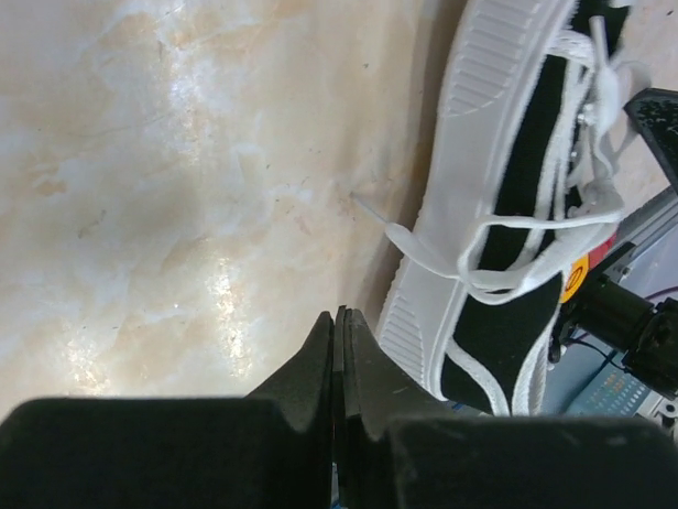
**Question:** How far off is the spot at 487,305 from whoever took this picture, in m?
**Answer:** About 0.204 meters from the camera.

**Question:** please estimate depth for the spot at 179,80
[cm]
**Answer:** It's 13.3 centimeters away.

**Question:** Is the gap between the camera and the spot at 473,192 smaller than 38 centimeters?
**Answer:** Yes

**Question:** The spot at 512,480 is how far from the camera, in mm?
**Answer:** 30 millimeters or so.

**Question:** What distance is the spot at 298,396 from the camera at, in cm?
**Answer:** 8.0 centimeters.

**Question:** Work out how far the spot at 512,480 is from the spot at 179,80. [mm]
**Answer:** The distance is about 132 millimeters.

